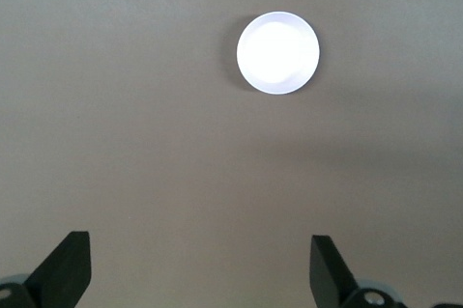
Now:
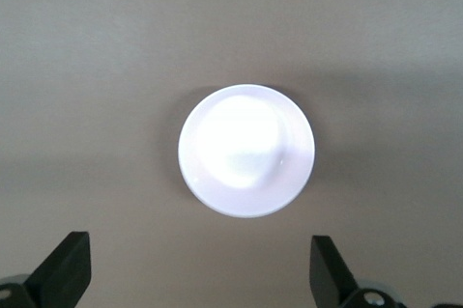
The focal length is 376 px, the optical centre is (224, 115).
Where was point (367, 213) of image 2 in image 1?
[349, 109]
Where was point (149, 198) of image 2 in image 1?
[211, 84]
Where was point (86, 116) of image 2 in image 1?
[178, 27]
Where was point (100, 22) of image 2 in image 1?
out of view
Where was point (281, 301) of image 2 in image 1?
[288, 162]
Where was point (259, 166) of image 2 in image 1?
[283, 70]
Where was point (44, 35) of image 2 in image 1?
out of view
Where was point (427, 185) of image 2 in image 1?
[390, 94]
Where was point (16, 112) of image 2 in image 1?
[134, 21]
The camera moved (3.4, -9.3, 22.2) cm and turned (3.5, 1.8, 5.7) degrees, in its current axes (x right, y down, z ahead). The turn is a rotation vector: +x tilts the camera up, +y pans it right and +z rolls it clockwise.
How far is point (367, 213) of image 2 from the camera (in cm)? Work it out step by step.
Match in image 1: (349, 109)
Lens distortion: small
Without the rotation = (349, 109) rotated by (-3.5, -1.8, -5.7) degrees = (336, 120)
Parallax in y = 120 - 213 = -93 px
Pixels from centre = 120 - 115 = 5 px
Depth = (focal length * move down - pixels from centre * move ahead) / parallax = (376 * (-9.3) - 5 * 22.2) / (-93) = (-3496.8 - 111) / (-93) = -3607.8 / (-93) = 38.8 cm
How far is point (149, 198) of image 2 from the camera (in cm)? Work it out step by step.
Match in image 1: (211, 84)
Lens distortion: small
Without the rotation = (211, 84) rotated by (-3.5, -1.8, -5.7) degrees = (197, 109)
Parallax in y = 109 - 198 = -89 px
Pixels from centre = 109 - 115 = -6 px
Depth = (focal length * move down - pixels from centre * move ahead) / parallax = (376 * (-9.3) - (-6) * 22.2) / (-89) = (-3496.8 - (-133.2)) / (-89) = -3363.6 / (-89) = 37.8 cm
